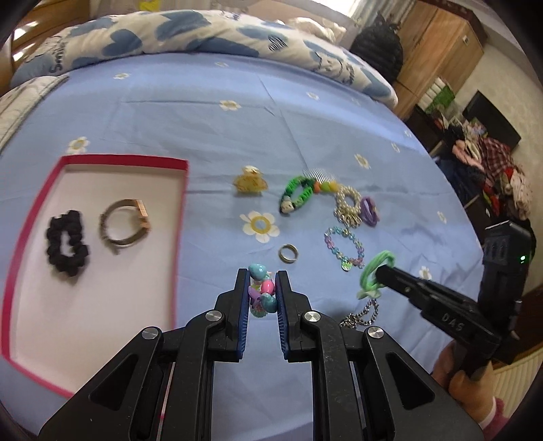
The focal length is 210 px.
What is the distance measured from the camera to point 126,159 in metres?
0.230

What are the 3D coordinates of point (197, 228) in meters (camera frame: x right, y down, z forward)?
(-0.075, 0.006, 0.232)

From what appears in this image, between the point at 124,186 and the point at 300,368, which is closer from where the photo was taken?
the point at 300,368

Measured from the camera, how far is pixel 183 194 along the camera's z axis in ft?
0.823

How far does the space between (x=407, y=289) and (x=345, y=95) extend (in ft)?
2.940

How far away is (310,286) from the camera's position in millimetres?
233

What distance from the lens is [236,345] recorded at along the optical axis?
0.067 meters

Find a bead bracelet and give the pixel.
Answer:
(262, 294)

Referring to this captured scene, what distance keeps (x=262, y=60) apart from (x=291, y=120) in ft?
1.448

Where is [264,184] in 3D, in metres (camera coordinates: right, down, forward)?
(0.003, -0.053, 0.283)

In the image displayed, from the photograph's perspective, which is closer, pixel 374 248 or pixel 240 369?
pixel 240 369

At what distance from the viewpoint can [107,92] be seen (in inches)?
12.67

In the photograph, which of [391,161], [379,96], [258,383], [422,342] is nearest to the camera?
[258,383]

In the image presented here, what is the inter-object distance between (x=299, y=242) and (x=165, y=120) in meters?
0.312

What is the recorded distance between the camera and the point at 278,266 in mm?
236

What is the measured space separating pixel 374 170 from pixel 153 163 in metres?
0.463

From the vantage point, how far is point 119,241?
0.593 ft

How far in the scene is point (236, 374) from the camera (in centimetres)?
15.5
